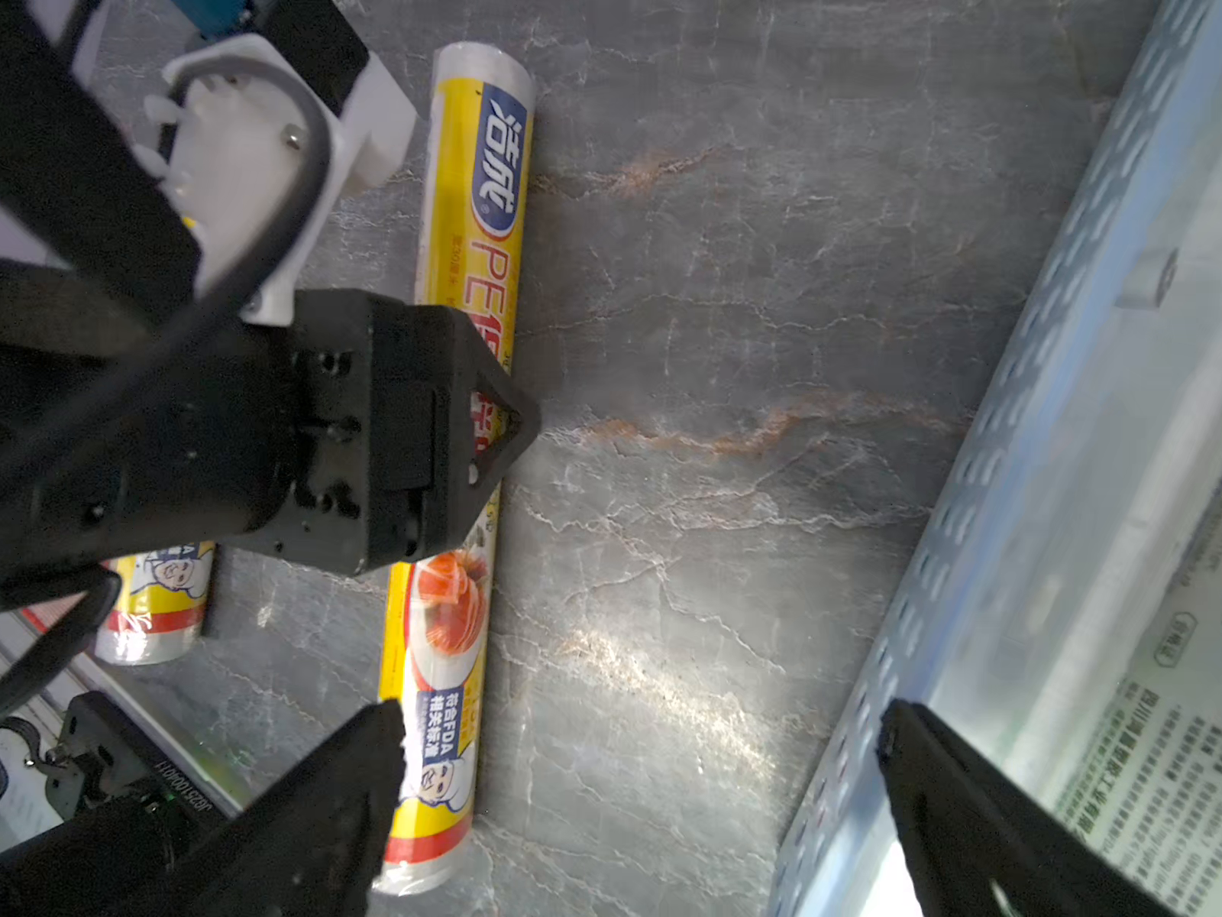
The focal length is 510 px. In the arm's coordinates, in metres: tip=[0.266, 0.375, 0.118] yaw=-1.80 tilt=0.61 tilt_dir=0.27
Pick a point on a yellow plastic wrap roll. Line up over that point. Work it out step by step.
Yellow plastic wrap roll: at (475, 199)
Going straight down, the gripper lands at: (727, 610)
Gap right in the picture ≈ -0.088 m
Gap up in the picture ≈ 0.145 m
Picture right, in the arm's axes = (cos(yaw), sin(yaw)) = (cos(-1.80), sin(-1.80)) = (-0.227, -0.974)
Picture up, in the arm's axes = (-sin(yaw), cos(yaw)) = (0.974, -0.227)
Move = gap right × picture right + gap up × picture up = -0.088 × (-0.227, -0.974) + 0.145 × (0.974, -0.227) = (0.161, 0.053) m
Target = tip + move = (0.266, 0.375) + (0.161, 0.053) = (0.427, 0.428) m
Length of the move = √(0.161² + 0.053²) = 0.169 m
Lined up already (within 0.02 m)? 0.169 ≥ 0.02, so no
